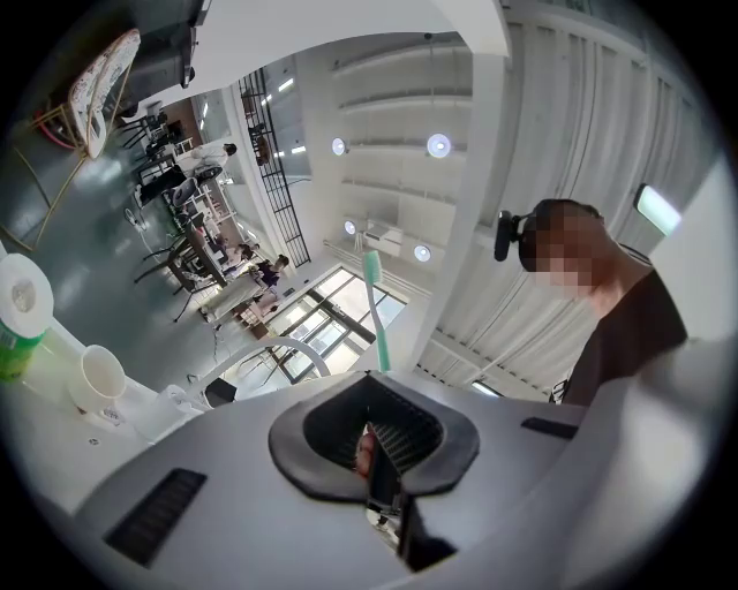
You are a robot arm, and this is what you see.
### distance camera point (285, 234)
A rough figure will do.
601 cm.

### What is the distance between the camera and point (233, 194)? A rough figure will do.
480 cm.

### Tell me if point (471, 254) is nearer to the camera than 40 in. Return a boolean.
False

